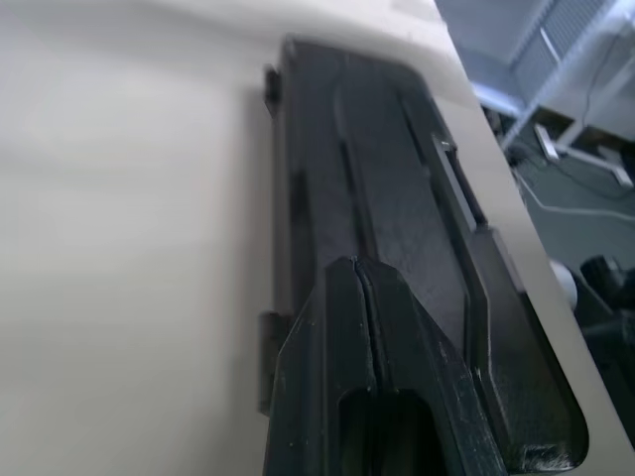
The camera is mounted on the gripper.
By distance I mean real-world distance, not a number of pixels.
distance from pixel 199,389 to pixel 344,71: 157 mm
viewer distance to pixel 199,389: 103 mm
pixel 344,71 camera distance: 192 mm
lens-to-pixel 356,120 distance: 169 mm
